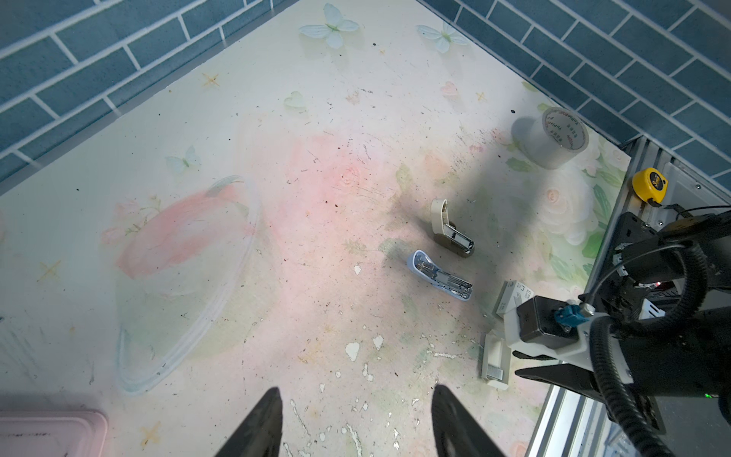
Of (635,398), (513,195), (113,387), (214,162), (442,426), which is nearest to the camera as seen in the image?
(442,426)

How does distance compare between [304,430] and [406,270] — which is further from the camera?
[406,270]

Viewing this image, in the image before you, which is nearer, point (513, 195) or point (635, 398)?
point (635, 398)

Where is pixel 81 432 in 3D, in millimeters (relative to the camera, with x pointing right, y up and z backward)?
(-268, -166, -248)

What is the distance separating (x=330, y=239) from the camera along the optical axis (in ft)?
1.213

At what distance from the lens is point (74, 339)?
0.289m

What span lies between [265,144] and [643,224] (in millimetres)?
667

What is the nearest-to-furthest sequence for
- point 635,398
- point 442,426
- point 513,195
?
point 442,426 → point 635,398 → point 513,195

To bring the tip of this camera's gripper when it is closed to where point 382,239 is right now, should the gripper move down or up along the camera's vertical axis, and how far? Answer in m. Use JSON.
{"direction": "up", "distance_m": 0.063}

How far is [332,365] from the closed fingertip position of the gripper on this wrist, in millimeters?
244

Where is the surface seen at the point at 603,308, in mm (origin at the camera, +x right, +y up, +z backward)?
(388, -86, -401)

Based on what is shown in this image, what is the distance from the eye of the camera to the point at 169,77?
414 millimetres

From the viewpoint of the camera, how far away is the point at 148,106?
389mm

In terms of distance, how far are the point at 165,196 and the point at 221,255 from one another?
0.114 meters

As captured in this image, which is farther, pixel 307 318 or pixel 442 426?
pixel 307 318

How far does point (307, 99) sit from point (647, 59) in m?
0.599

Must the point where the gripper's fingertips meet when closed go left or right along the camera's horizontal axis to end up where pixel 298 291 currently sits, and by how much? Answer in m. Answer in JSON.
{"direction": "left", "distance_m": 0.075}

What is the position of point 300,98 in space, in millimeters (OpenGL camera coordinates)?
(-94, 239, -437)

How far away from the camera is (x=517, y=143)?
1.588 ft

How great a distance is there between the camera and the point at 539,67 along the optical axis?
56.2 centimetres

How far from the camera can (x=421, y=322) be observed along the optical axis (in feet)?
1.163

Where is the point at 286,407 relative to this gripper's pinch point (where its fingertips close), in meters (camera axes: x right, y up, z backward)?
(-0.080, -0.122, -0.206)

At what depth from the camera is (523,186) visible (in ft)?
1.495

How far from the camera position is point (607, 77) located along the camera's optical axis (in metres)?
0.503

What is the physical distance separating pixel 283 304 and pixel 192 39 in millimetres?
444

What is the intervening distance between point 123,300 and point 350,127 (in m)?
0.390

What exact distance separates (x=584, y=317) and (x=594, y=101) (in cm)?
59.8
